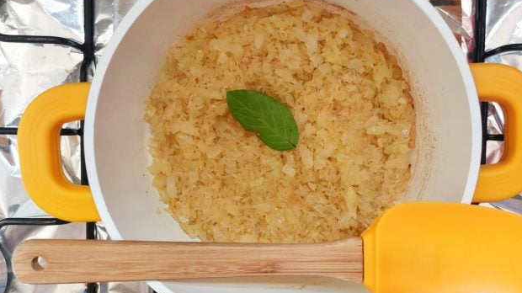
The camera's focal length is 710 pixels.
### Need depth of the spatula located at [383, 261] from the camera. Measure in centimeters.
40.2cm, roughly.

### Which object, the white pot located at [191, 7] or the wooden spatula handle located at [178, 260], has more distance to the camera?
That would be the white pot.

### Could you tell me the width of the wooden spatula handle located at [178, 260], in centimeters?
Probably around 2.0cm.

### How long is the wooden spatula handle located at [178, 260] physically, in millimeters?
Roughly 194mm at its longest.

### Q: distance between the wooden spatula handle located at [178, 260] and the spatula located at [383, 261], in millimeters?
Somewhere around 115mm.

